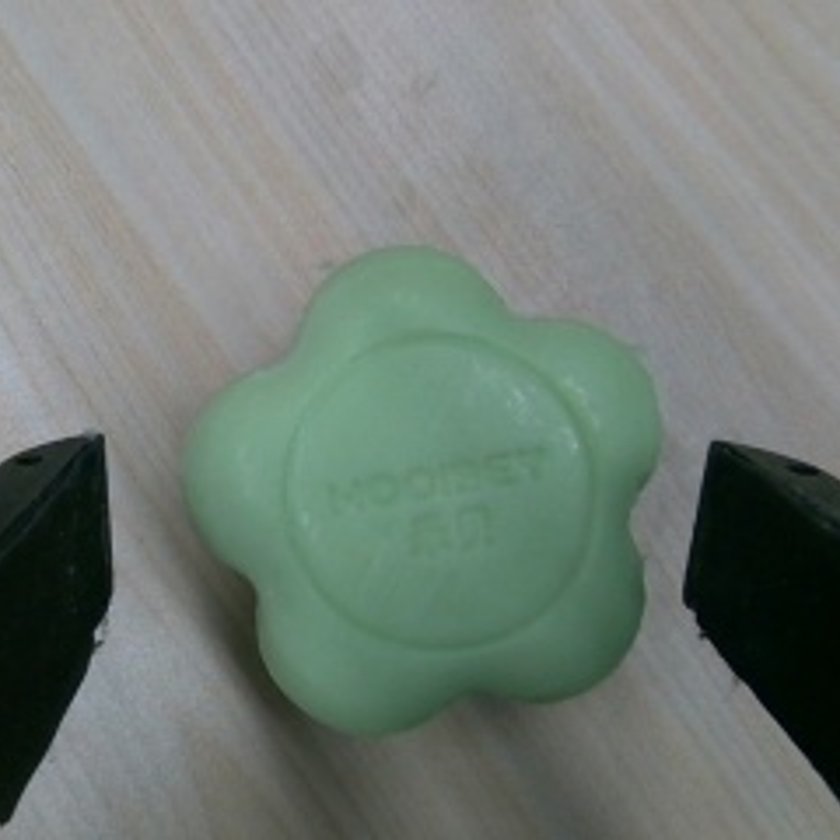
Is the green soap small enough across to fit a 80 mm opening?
Yes

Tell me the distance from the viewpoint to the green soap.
95 mm

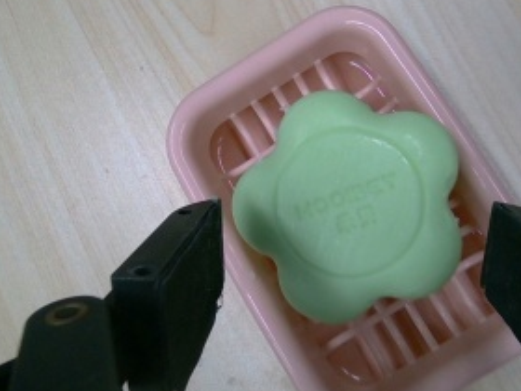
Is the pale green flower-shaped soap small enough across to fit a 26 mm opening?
No

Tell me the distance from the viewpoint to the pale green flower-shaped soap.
106 mm

